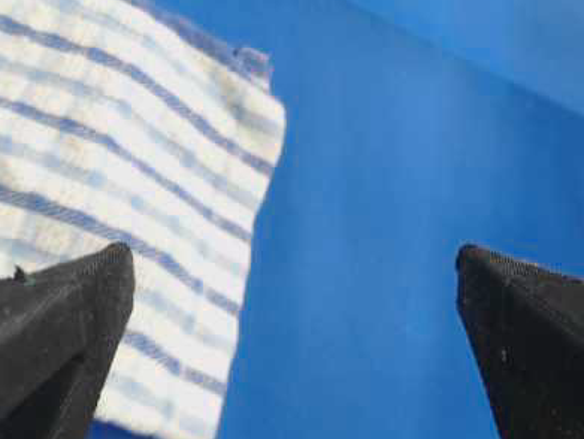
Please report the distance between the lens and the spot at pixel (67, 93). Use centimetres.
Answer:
Looks like 30.4 centimetres.
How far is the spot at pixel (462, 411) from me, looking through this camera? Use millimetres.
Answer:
It's 340 millimetres away.
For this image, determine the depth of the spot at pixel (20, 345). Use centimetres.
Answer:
I'd estimate 11.6 centimetres.
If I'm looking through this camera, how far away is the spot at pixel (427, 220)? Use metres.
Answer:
Looks like 0.361 metres.
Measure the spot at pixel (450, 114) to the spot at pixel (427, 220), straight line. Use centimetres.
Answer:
Just about 5.2 centimetres.
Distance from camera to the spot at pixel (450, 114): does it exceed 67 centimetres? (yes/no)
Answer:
No.
